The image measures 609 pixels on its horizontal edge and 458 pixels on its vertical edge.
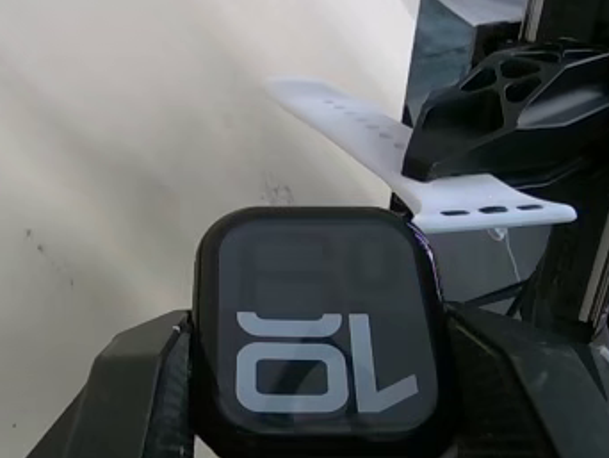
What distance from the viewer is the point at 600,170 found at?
0.164 meters

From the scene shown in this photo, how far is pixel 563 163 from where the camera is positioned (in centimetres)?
14.1

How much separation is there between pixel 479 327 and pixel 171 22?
0.683ft

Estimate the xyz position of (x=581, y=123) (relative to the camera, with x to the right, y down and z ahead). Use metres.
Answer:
(0.053, -0.020, 0.139)

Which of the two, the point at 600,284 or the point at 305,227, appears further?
the point at 600,284

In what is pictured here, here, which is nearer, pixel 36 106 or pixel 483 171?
pixel 483 171

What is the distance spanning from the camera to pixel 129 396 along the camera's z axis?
69mm

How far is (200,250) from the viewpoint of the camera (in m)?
0.099

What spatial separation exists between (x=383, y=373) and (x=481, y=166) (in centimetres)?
5.3

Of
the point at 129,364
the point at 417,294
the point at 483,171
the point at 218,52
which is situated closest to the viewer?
the point at 129,364

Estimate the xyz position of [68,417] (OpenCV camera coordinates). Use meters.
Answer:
(-0.024, 0.019, 0.068)

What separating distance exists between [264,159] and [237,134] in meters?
0.015

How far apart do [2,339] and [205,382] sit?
8.7cm

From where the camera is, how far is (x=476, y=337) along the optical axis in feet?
0.272

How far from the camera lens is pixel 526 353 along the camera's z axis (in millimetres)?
75

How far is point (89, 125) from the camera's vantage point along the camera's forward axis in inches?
8.04

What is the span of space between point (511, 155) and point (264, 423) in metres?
0.073

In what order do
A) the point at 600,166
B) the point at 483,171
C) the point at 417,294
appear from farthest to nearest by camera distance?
the point at 600,166, the point at 483,171, the point at 417,294

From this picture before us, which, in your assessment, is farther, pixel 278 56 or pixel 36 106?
pixel 278 56

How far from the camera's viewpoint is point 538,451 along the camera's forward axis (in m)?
0.063

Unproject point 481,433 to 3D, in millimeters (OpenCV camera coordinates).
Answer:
(20, 23, 78)

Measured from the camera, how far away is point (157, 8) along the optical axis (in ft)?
0.838

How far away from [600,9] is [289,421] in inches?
5.06
